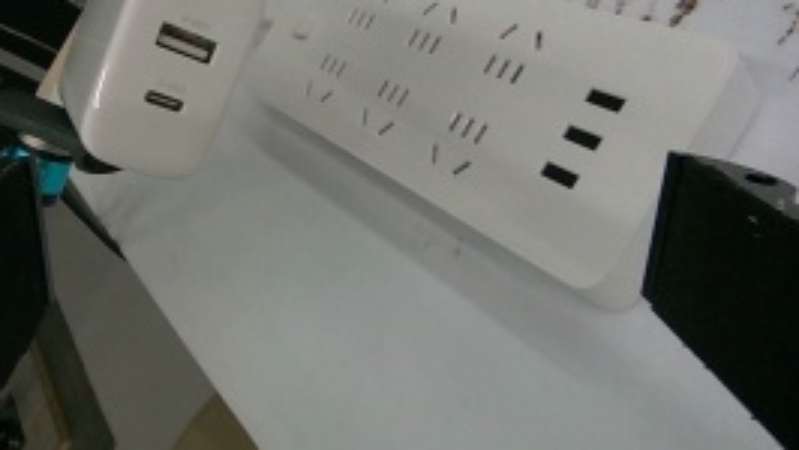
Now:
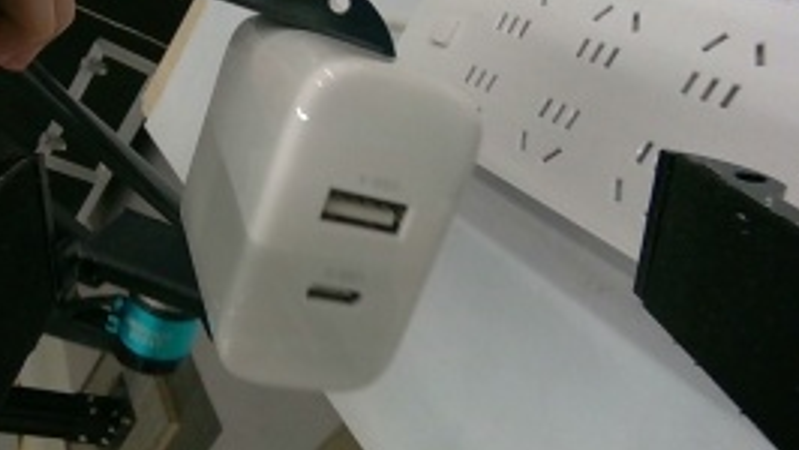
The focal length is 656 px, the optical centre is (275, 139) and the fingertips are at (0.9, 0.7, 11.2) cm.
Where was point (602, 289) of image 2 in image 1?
[428, 243]
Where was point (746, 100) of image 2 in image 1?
[528, 77]
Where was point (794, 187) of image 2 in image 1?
[558, 143]
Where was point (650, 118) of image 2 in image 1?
[460, 94]
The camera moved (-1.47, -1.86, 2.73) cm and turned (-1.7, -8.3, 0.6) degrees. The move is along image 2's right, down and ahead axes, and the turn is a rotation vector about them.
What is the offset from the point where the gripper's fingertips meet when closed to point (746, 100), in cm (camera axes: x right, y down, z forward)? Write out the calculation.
Match in image 1: (528, 77)
Lens distortion: small
Without the rotation = (528, 77) rotated by (1.7, 8.3, -0.6) degrees = (645, 49)
Shift in x = 645 - 746 = -101 px
Pixels from centre = 645 - 275 = 370 px
Depth = (focal length * move right - pixels from centre * move ahead) / shift = (656 * (-1.47) - 370 * 2.73) / (-101) = (-964.32 - 1010.1) / (-101) = -1974.42 / (-101) = 19.5 cm
Right of the camera ~ 14.2 cm
Down from the camera ~ -1.2 cm
Offset = (right, down, depth) - fingertips = (14.2, -1.2, 19.5) - (0.9, 0.7, 11.2) = (13.3, -1.9, 8.3) cm
Would closing now pinch that exact spot? no
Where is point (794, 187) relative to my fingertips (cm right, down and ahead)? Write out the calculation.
Match in image 1: (558, 143)
Lens distortion: small
Without the rotation = (558, 143) rotated by (1.7, 8.3, -0.6) degrees = (679, 119)
Shift in x = 679 - 794 = -115 px
Pixels from centre = 679 - 275 = 404 px
Depth = (focal length * move right - pixels from centre * move ahead) / shift = (656 * (-1.47) - 404 * 2.73) / (-115) = (-964.32 - 1102.92) / (-115) = -2067.24 / (-115) = 18.0 cm
Right of the camera = (x - centre x) * depth / focal length = (794 - 275) * 18.0 / 656 = 14.2 cm
Down from the camera = (y - centre y) * depth / focal length = (187 - 139) * 18.0 / 656 = 1.3 cm
Offset = (right, down, depth) - fingertips = (14.2, 1.3, 18.0) - (0.9, 0.7, 11.2) = (13.3, 0.6, 6.8) cm
Would closing now pinch that exact spot? no
